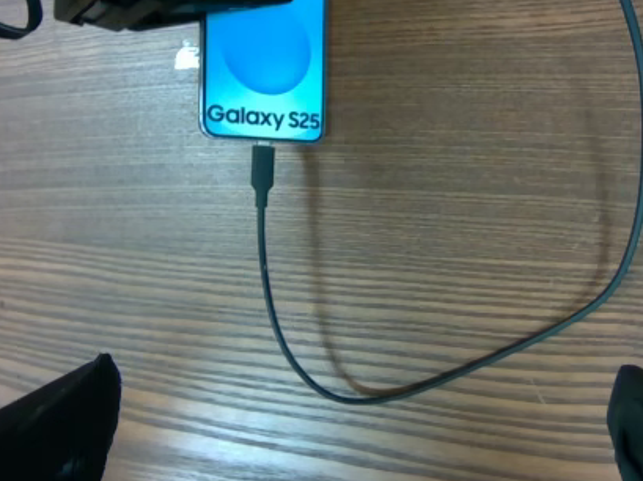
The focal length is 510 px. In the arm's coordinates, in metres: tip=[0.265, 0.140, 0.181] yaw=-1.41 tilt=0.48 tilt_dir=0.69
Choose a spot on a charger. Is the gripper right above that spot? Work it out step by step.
Charger: pixel (626, 264)
Going straight down, the gripper lands at: (455, 259)
Offset right in the image ~ 0.086 m
Offset up in the image ~ 0.001 m
Image right, in the arm's axes = (cos(yaw), sin(yaw)) = (cos(-1.41), sin(-1.41)) = (0.160, -0.987)
Image up, in the arm's axes = (-sin(yaw), cos(yaw)) = (0.987, 0.160)
Move = offset right * image right + offset up * image up = 0.086 * (0.160, -0.987) + 0.001 * (0.987, 0.160) = (0.015, -0.085) m
Target = tip + move = (0.265, 0.140) + (0.015, -0.085) = (0.280, 0.055) m
Distance to move = sqrt(0.015**2 + (-0.085)**2) = 0.086 m
Lined up (within 0.02 m)? 0.086 >= 0.02, so no
